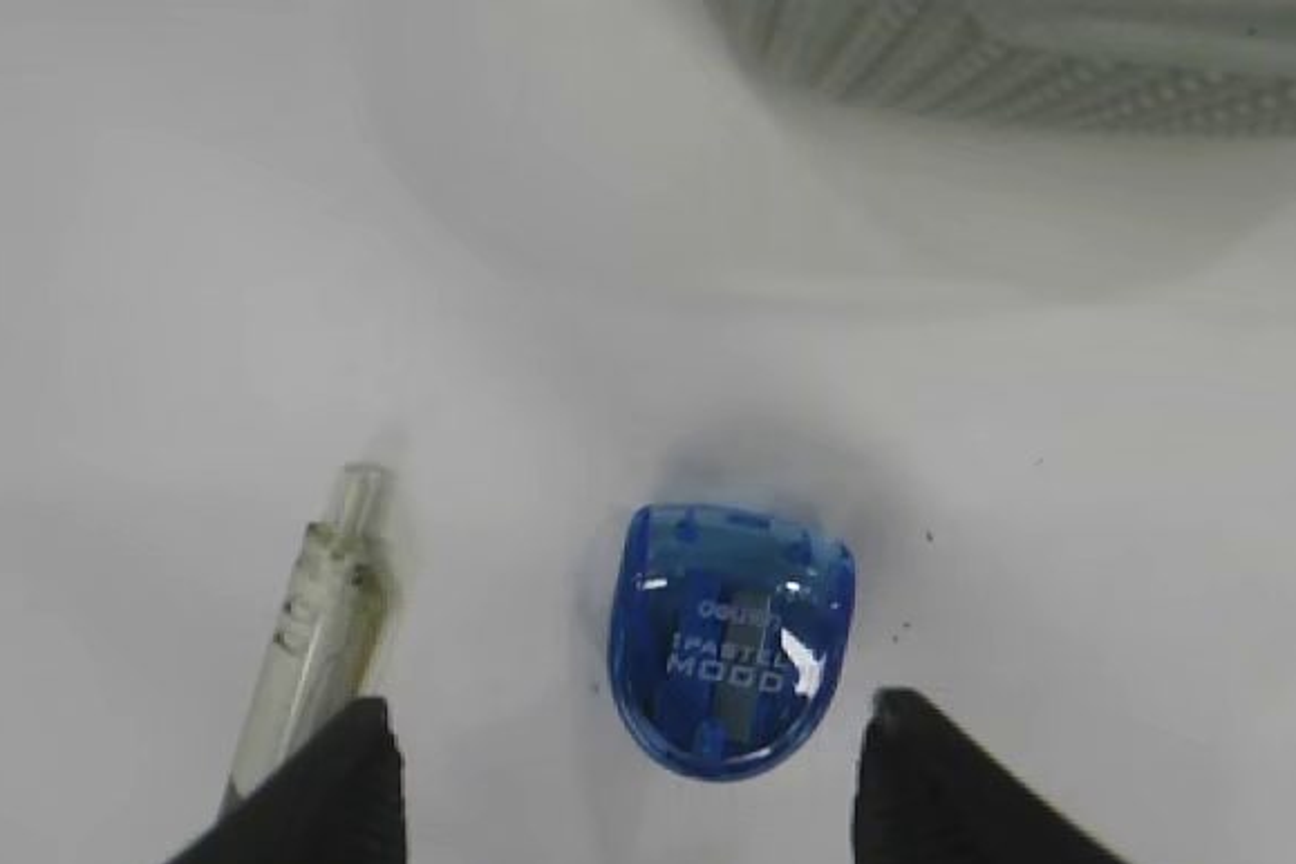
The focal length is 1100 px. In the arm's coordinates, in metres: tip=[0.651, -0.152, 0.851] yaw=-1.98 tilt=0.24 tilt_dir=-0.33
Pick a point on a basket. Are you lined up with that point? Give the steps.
Basket: at (1035, 54)
Going straight down, the gripper lands at: (625, 606)
Gap right in the image: about 0.041 m
Gap up in the image: about 0.070 m
Image right, in the arm's axes = (cos(yaw), sin(yaw)) = (cos(-1.98), sin(-1.98)) = (-0.398, -0.917)
Image up, in the arm's axes = (-sin(yaw), cos(yaw)) = (0.917, -0.398)
Move = gap right * image right + gap up * image up = 0.041 * (-0.398, -0.917) + 0.070 * (0.917, -0.398) = (0.048, -0.065) m
New position = tip + move = (0.651, -0.152) + (0.048, -0.065) = (0.699, -0.217) m
Distance to move = sqrt(0.048^2 + (-0.065)^2) = 0.081 m
Lined up (within 0.02 m)? 0.081 >= 0.02, so no
